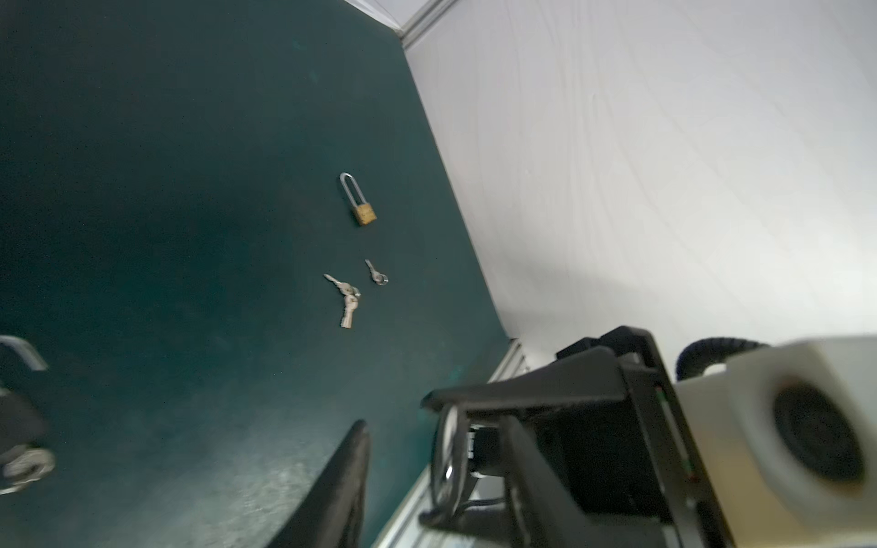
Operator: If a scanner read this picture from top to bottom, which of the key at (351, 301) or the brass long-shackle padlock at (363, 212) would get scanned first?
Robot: The brass long-shackle padlock
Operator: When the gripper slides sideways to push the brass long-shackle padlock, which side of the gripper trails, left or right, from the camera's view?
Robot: Right
